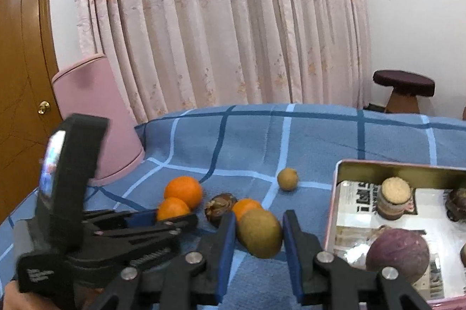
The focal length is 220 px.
Input: Advising a photographer using on-camera flash on two matching objects: which risks being underexposed, the small yellow-brown fruit at 259,230 or the dark brown fruit at 221,204?
a: the small yellow-brown fruit
b: the dark brown fruit
Output: b: the dark brown fruit
Input: When painting this scene from back to front, would the dark brown fruit at 221,204 be painted after the small yellow-brown fruit at 259,230?
a: yes
b: no
Output: b: no
